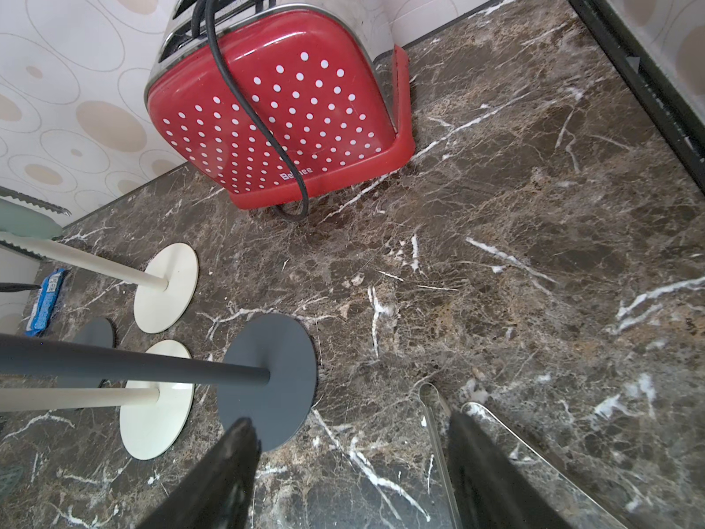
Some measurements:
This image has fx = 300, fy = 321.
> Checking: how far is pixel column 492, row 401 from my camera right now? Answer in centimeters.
It's 25.0 cm away.
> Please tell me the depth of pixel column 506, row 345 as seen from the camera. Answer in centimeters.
It's roughly 25.9 cm from the lens.
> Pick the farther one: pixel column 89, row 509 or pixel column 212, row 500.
Pixel column 89, row 509 lies farther out.
